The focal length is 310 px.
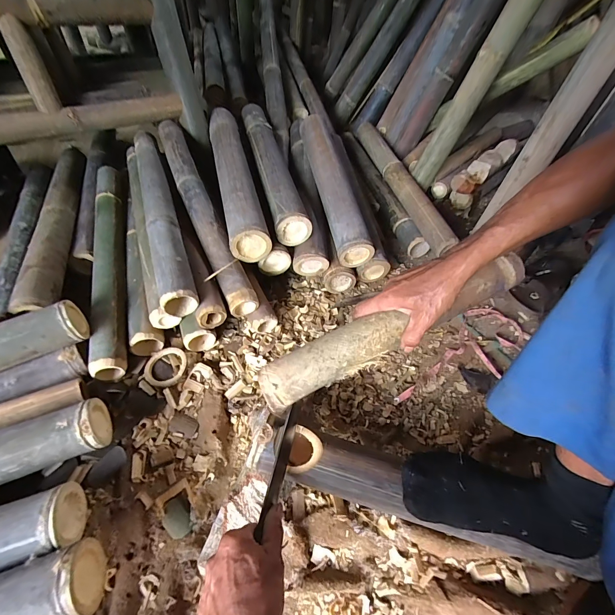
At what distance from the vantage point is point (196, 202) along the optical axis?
718 millimetres

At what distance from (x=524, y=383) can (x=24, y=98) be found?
1173 millimetres

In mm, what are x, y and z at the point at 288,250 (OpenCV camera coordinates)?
(-44, -133, 722)

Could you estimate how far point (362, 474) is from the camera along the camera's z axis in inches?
16.83

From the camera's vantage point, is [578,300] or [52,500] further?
[52,500]

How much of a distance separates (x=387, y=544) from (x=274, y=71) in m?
1.461

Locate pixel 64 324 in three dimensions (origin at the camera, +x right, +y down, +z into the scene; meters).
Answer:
(-0.408, 0.028, 0.519)

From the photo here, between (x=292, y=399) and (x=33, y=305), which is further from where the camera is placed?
(x=33, y=305)

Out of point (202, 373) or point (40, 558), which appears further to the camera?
point (202, 373)

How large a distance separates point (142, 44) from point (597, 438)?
57.53 inches

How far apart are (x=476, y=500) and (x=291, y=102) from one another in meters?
1.364

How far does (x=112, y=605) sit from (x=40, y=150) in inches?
51.69

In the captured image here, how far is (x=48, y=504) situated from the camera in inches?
14.59

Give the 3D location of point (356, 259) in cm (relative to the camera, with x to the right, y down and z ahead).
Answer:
(11.4, -11.0, 71.4)

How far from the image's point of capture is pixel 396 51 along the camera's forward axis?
1200mm

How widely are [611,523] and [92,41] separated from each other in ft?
8.656

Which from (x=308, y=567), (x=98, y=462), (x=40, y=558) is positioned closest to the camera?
(x=40, y=558)

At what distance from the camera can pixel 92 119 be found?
78.9cm

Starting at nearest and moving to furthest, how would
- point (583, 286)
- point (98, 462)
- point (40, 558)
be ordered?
point (583, 286)
point (40, 558)
point (98, 462)

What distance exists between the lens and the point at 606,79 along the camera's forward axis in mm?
635

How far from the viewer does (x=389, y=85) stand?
112.8cm

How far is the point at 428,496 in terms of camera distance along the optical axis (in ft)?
1.325

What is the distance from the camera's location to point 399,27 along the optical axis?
1.167m
